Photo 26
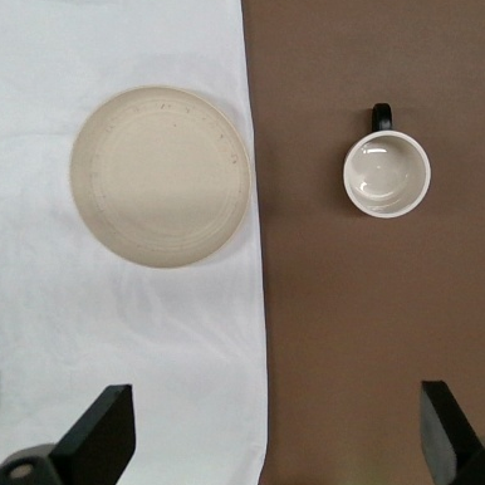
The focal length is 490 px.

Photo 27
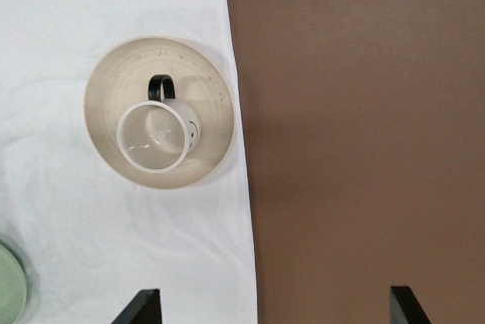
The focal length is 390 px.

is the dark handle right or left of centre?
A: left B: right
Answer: A
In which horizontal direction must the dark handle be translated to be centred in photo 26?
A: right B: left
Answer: B
